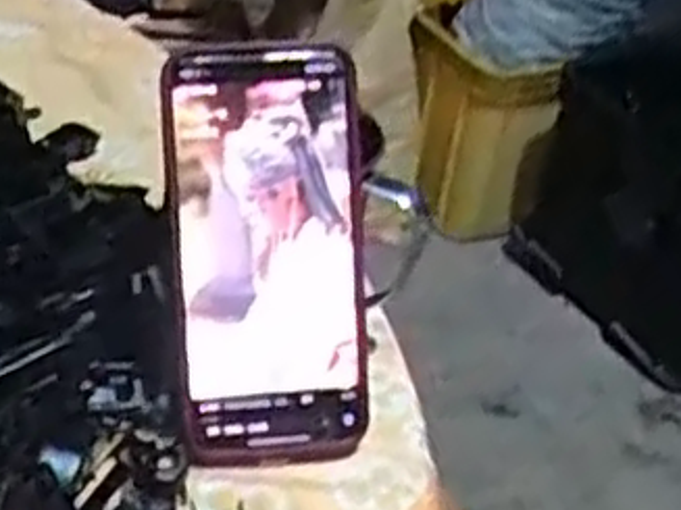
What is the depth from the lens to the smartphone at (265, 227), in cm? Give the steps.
Edges: (257, 43), (278, 462)
Real size across the view ≈ 16.8 cm
Size in pixels = √((278 − 257)² + (462 − 43)²) = 420 px
Focal length ≈ 1250 px
Distance = focal length × real size ÷ size in pixels = 1250 × 16.8 ÷ 420 = 50.0 cm
